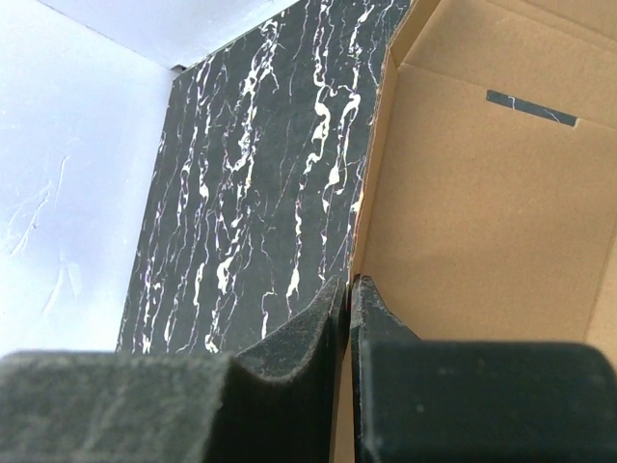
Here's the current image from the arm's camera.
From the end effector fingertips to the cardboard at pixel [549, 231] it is 109 mm.
